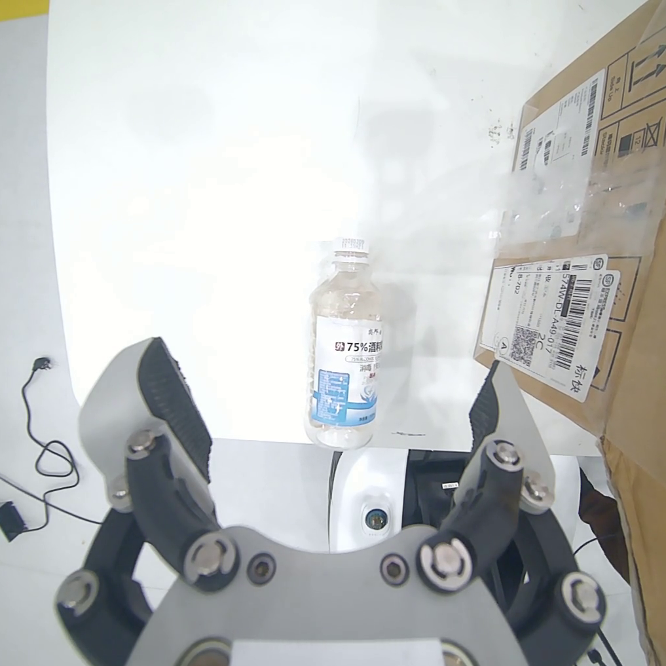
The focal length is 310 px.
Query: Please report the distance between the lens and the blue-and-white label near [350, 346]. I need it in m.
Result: 0.246 m.
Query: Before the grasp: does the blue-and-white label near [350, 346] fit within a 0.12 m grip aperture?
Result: Yes.
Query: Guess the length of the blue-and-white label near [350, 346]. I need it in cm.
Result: 8.8 cm.
